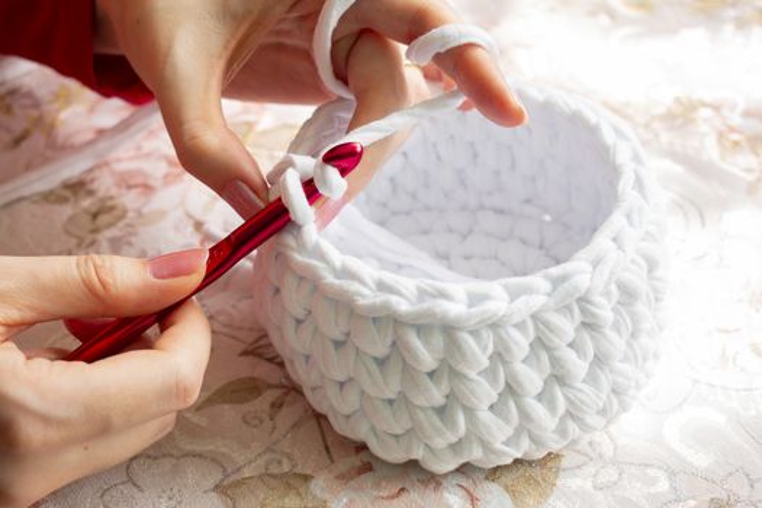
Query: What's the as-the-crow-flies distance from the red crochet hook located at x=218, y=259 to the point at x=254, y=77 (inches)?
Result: Best guess: 5.2 in.
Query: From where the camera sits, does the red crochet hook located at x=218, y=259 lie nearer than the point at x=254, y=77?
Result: Yep.
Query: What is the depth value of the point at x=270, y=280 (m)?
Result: That's 0.408 m.
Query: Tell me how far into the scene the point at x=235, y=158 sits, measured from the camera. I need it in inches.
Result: The depth is 15.6 in.
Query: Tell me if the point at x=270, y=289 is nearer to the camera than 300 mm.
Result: Nope.
